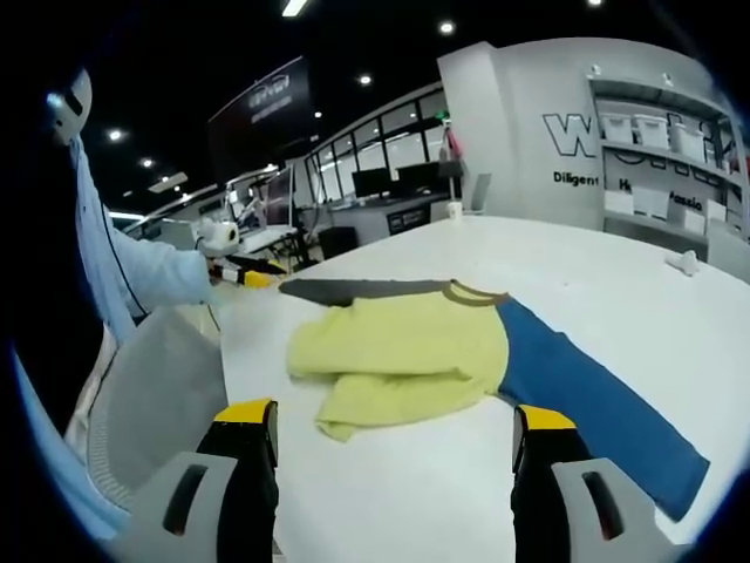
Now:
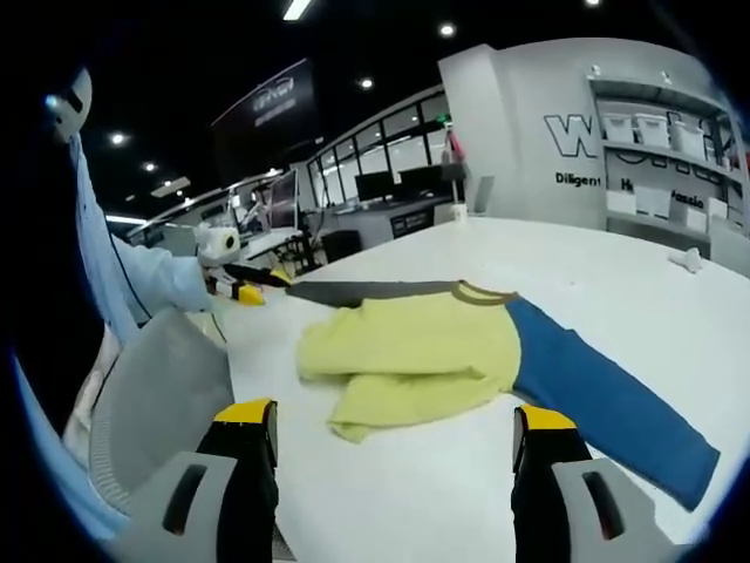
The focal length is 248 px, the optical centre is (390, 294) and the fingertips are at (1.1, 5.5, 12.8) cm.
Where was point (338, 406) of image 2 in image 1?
[325, 404]
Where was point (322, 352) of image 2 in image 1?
[313, 350]
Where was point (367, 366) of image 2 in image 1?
[359, 365]
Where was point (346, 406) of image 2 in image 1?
[333, 405]
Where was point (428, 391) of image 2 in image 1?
[414, 391]
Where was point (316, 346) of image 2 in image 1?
[307, 345]
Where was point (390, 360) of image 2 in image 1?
[381, 360]
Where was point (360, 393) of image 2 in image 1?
[348, 392]
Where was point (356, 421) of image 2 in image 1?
[343, 420]
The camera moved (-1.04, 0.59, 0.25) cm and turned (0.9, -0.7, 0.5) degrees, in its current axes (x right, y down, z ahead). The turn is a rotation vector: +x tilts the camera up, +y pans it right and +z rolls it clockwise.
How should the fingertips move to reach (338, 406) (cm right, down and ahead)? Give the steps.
In image 1: (325, 404)
Lens distortion: small
With the camera's turn undone = (325, 404) rotated by (-0.9, 0.7, -0.5) degrees = (329, 409)
Parallax in x = 329 - 338 = -9 px, too small to triangulate
Depth by eye: about 25.6 cm
Right of the camera: about -5.9 cm
Down from the camera: about 12.6 cm
From the fingertips = (right, down, depth) - fingertips = (-5.9, 12.6, 25.6) - (1.1, 5.5, 12.8) = (-7.0, 7.1, 12.8) cm
Would the fingertips close on that exact spot? no
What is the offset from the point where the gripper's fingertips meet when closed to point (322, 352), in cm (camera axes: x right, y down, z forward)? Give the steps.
In image 1: (313, 350)
Lens distortion: small
With the camera's turn undone = (313, 350) rotated by (-0.9, 0.7, -0.5) degrees = (317, 355)
Parallax in x = 317 - 322 = -5 px, too small to triangulate
Depth by eye: about 32.2 cm
Right of the camera: about -9.2 cm
Down from the camera: about 7.8 cm
From the fingertips = (right, down, depth) - fingertips = (-9.2, 7.8, 32.2) - (1.1, 5.5, 12.8) = (-10.3, 2.3, 19.4) cm
Would the fingertips close on that exact spot? no
